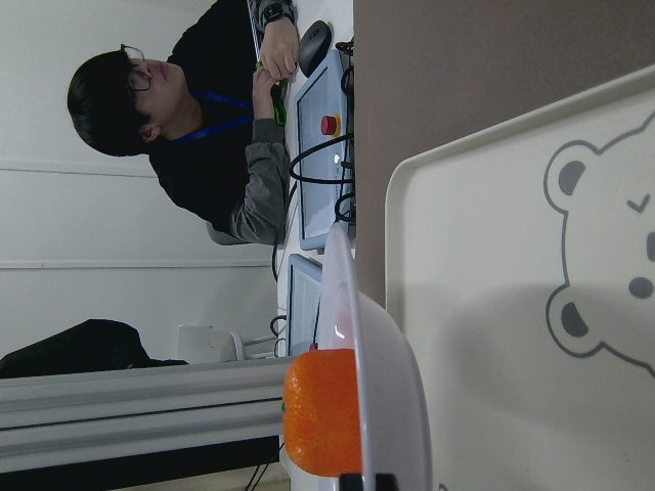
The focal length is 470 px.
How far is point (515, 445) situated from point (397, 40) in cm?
31.6

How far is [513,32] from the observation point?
27.2 cm

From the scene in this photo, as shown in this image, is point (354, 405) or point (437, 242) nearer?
point (354, 405)

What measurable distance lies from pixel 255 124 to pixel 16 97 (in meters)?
1.619

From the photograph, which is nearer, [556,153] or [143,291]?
[556,153]

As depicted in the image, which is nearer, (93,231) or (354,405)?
(354,405)

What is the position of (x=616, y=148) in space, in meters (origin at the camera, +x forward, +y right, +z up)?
(0.209, 0.128, 0.042)

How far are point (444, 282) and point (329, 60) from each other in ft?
1.662

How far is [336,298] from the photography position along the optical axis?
27.5 cm

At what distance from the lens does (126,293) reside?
2.194 m

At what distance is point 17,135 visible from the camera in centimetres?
208.1

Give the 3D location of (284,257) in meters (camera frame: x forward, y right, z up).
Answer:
(1.096, -0.104, -0.031)

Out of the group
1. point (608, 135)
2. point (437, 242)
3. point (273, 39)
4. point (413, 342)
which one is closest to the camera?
point (608, 135)

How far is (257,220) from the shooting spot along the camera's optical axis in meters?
1.065

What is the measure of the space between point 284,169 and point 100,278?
148.3 centimetres

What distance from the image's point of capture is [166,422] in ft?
1.228

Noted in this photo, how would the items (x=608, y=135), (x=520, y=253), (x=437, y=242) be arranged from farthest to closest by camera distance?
(x=437, y=242), (x=520, y=253), (x=608, y=135)

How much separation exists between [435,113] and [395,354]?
21.9cm

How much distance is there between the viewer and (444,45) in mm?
334

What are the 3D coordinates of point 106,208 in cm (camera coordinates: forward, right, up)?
(219.2, -102.8, 16.6)

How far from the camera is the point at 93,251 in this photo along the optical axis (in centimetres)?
216.1

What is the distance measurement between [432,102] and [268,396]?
0.905ft

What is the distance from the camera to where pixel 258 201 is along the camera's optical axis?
1.046 m
